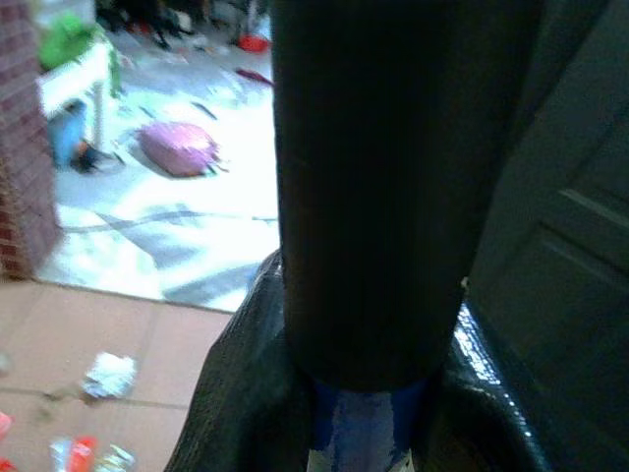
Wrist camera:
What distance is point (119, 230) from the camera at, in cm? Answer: 121 cm
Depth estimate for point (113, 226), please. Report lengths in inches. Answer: 48 in
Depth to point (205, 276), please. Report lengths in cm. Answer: 116 cm
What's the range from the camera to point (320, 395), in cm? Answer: 6 cm
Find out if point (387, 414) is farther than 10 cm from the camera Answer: no
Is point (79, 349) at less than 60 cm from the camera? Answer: no
